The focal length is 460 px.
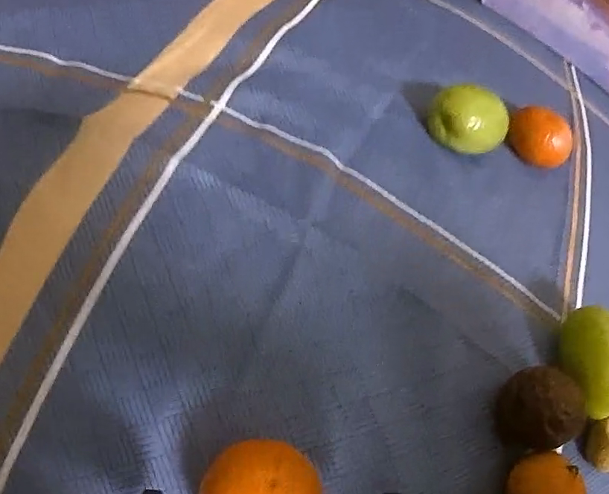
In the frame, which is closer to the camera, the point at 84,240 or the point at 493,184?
the point at 84,240

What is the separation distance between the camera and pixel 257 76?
21.7cm

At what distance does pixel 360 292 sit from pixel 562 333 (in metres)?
0.097

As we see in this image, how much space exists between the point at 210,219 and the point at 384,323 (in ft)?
0.249

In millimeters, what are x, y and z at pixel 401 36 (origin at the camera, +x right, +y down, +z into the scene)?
(63, -139, 270)

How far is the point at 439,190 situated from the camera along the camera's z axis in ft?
0.691

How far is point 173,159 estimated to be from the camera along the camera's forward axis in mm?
181

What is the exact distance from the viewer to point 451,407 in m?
0.160

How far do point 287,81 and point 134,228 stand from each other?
11.0 cm

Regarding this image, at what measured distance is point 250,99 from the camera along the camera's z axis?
208mm

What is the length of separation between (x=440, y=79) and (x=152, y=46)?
0.161m

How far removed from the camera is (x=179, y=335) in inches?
5.79

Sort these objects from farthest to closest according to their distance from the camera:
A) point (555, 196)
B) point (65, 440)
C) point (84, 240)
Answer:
point (555, 196), point (84, 240), point (65, 440)

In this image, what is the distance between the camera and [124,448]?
0.125 m

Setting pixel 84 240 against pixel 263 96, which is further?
pixel 263 96

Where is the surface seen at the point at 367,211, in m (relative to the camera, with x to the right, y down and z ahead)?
(0.026, -0.015, 0.192)

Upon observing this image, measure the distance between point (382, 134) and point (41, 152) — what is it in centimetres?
15.4

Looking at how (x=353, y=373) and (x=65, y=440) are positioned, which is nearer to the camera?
(x=65, y=440)

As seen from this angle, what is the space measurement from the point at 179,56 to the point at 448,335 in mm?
182

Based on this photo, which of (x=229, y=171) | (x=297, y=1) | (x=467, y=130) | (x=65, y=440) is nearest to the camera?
(x=65, y=440)

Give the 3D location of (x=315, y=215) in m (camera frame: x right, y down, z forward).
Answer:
(0.004, -0.013, 0.184)

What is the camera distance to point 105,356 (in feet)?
0.450

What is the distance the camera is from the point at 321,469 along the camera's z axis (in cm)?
13.7
